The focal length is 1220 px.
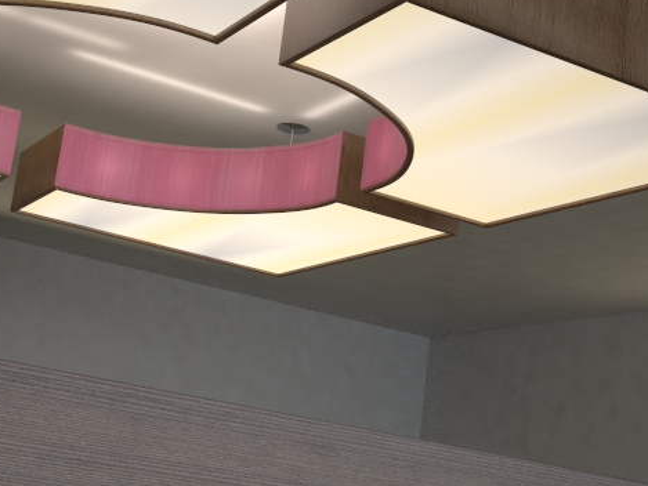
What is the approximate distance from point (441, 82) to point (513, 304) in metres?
5.19

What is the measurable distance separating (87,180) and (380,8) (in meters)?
1.88

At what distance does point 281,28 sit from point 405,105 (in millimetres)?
1222

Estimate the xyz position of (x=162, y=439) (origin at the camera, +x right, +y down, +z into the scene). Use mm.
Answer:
(-160, 195, 1199)

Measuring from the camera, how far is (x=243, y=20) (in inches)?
98.4

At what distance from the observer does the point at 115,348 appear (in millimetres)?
7955

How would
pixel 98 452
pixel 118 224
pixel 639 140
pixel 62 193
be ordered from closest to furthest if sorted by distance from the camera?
pixel 98 452 → pixel 639 140 → pixel 62 193 → pixel 118 224

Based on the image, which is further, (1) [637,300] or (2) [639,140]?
(1) [637,300]

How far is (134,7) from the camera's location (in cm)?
251

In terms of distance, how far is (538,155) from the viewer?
3144 mm

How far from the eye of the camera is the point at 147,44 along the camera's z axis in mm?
4274

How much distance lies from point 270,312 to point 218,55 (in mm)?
4469

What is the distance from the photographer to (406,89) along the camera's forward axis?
9.18 feet

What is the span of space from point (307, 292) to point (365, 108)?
3631 mm

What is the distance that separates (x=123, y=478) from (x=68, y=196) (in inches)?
119

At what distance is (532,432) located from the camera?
8115 mm

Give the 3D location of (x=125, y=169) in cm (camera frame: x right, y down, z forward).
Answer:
(-67, -25, 407)

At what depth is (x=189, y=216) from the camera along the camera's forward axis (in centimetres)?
415

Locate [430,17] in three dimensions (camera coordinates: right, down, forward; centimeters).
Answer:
(21, -44, 241)

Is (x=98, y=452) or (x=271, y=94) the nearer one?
(x=98, y=452)

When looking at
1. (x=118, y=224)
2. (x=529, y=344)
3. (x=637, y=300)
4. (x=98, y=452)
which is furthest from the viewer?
(x=529, y=344)

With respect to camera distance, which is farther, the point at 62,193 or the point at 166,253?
the point at 166,253

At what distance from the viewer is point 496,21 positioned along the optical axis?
2425mm
